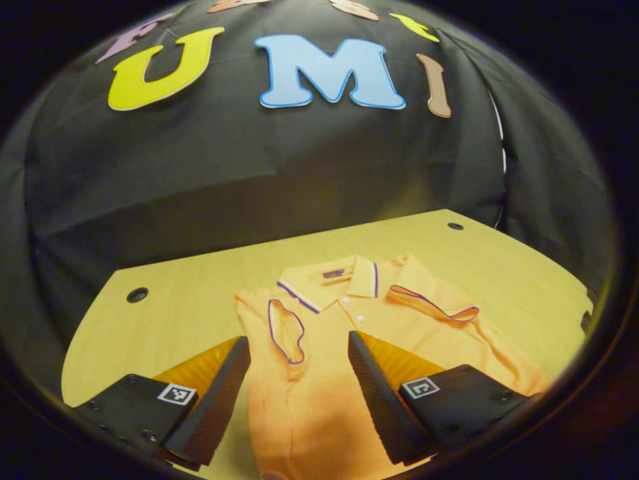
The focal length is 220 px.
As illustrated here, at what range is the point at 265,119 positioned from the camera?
421 millimetres

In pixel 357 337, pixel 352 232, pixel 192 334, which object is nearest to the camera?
pixel 357 337

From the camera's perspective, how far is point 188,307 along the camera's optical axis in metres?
0.296

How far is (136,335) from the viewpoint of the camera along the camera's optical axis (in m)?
0.211

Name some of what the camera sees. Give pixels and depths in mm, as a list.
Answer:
- table (168,313): 275 mm
- shirt (335,347): 236 mm

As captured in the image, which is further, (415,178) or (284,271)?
(415,178)

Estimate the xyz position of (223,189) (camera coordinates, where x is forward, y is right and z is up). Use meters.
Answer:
(0.446, -0.219, 0.135)

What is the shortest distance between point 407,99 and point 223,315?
31.27 inches

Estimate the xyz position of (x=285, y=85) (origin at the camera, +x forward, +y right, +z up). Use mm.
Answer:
(389, -67, 431)

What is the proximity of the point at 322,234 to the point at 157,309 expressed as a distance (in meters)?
0.439

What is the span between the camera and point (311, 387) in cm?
18.1

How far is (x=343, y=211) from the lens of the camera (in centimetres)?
58.4

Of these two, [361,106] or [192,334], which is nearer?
[192,334]

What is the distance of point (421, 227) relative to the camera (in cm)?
60.1

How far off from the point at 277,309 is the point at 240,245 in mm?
275

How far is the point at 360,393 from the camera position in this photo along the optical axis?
171 millimetres

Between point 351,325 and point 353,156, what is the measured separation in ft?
1.523

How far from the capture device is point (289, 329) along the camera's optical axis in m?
0.268
